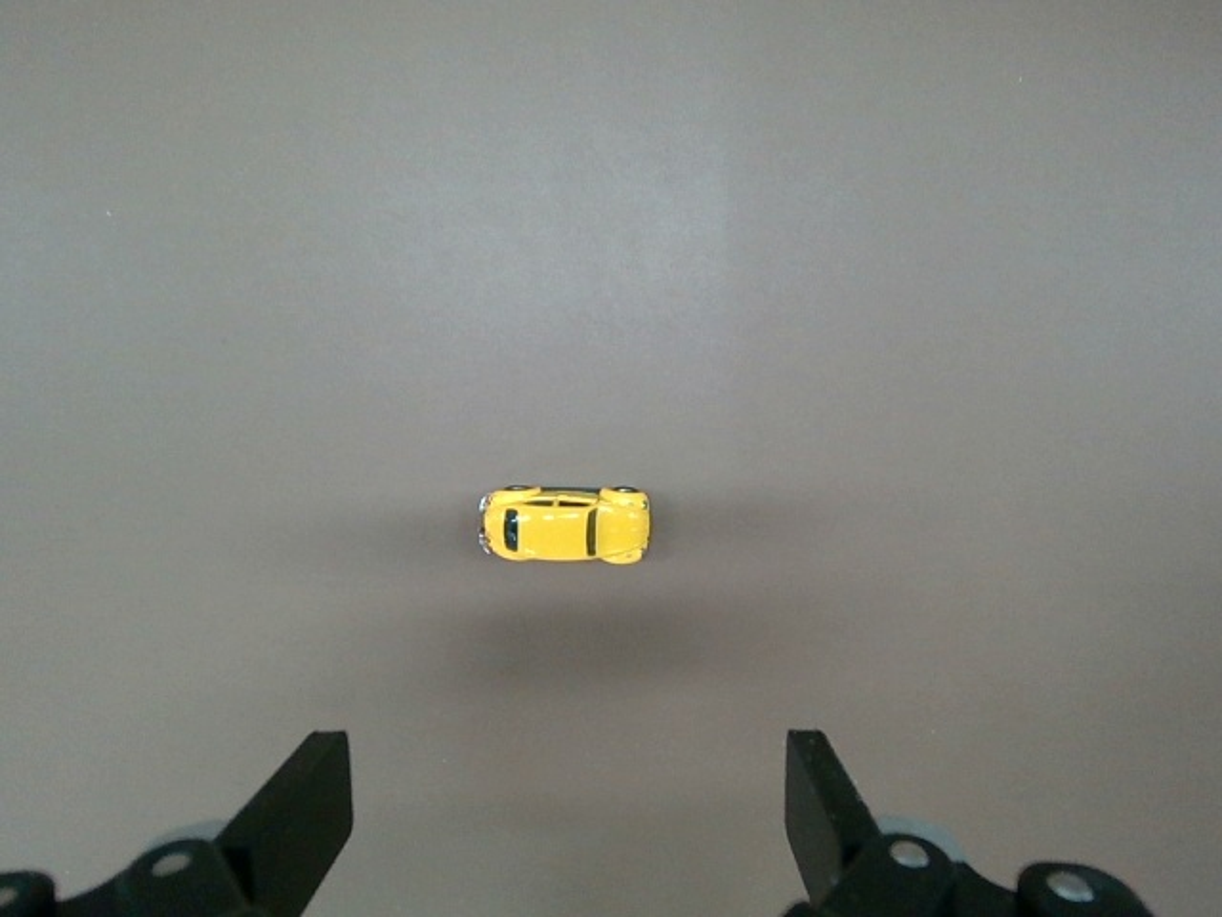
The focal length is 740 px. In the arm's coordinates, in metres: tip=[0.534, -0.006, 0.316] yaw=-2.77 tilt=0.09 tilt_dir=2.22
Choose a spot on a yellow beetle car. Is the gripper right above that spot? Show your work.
Yellow beetle car: at (527, 524)
Spot straight below the gripper: (588, 476)
Gap right in the picture ≈ -0.038 m
Gap up in the picture ≈ -0.023 m
Picture right, in the arm's axes = (cos(yaw), sin(yaw)) = (cos(-2.77), sin(-2.77)) = (-0.932, -0.363)
Picture up, in the arm's axes = (-sin(yaw), cos(yaw)) = (0.363, -0.932)
Move = gap right × picture right + gap up × picture up = -0.038 × (-0.932, -0.363) + (-0.023) × (0.363, -0.932) = (0.027, 0.035) m
Target = tip + move = (0.534, -0.006) + (0.027, 0.035) = (0.561, 0.029) m
Length of the move = √(0.027² + 0.035²) = 0.044 m
Lined up (within 0.02 m)? 0.044 ≥ 0.02, so no
